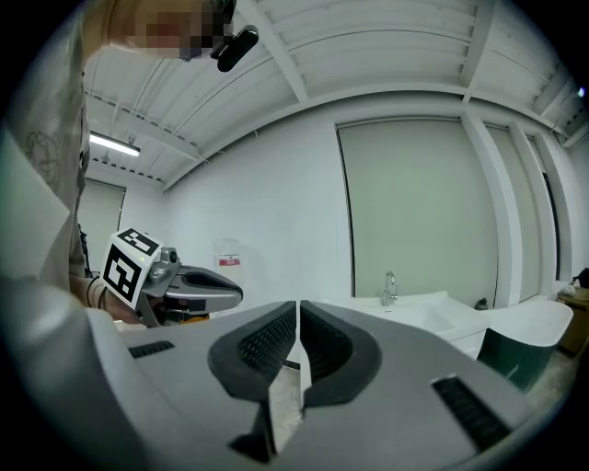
Q1. Camera-to-spot at pixel x=326, y=247 range?
A1. roughly 108.3 centimetres

Q2. what is distance between the spot at pixel x=218, y=295 and the spot at pixel x=326, y=247
A2. roughly 98.2 centimetres

Q3. i need the depth for the spot at pixel x=236, y=218
A3. roughly 149.8 centimetres

Q4. Depth-wise, how much farther is the spot at pixel x=194, y=251 than the spot at pixel x=218, y=295?
A4. roughly 164.3 centimetres

Q5. What distance is the spot at pixel x=366, y=199 from the camera at?
A5. roughly 112.0 centimetres

Q6. Say the depth of the spot at pixel x=311, y=278.
A6. roughly 110.4 centimetres

Q7. Give me the range from the camera to the spot at pixel x=314, y=246.
A7. roughly 112.2 centimetres

Q8. How far is the spot at pixel x=311, y=278 to the spot at pixel x=366, y=199?
A8. roughly 82.9 centimetres

